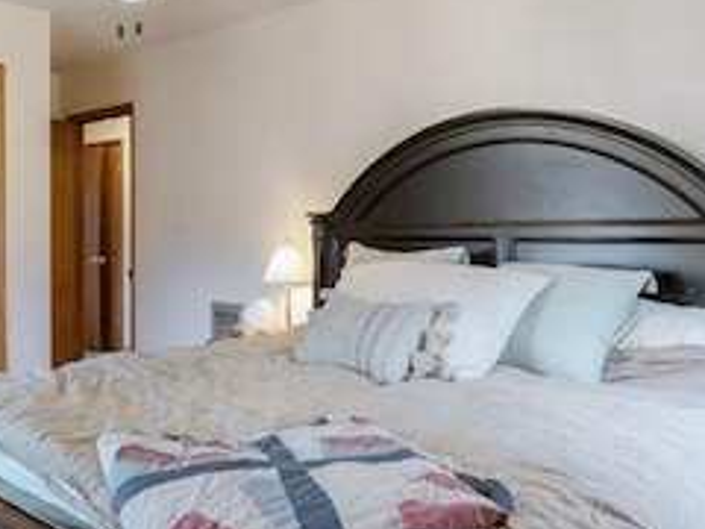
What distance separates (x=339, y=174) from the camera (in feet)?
13.0

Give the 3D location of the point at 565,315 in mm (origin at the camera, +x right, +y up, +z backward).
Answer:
(651, -156, -2581)

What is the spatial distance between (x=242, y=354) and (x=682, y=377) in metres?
1.36

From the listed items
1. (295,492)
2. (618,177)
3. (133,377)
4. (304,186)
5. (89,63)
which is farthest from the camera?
(89,63)

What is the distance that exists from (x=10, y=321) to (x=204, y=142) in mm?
1498

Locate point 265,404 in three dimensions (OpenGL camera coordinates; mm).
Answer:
(-235, -357, -2031)

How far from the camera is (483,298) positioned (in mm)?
2615

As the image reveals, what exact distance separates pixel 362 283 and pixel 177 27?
7.74 feet

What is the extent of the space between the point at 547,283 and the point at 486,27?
51.6 inches

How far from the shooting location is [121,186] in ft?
19.2

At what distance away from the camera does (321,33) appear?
4.00 m

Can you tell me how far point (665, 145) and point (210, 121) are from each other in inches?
103

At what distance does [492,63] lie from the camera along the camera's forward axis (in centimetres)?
342

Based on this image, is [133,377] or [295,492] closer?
[295,492]

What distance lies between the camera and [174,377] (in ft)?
7.43

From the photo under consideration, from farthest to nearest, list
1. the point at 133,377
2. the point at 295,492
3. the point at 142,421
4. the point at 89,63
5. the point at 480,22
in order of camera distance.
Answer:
the point at 89,63, the point at 480,22, the point at 133,377, the point at 142,421, the point at 295,492

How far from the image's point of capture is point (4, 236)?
3.97m

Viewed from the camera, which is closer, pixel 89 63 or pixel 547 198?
pixel 547 198

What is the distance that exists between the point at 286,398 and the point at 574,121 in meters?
1.58

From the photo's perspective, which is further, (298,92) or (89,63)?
(89,63)

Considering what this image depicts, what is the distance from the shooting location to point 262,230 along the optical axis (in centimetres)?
428

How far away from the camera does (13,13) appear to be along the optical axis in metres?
3.95

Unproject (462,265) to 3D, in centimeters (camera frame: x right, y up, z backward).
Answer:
(39, 0, -301)
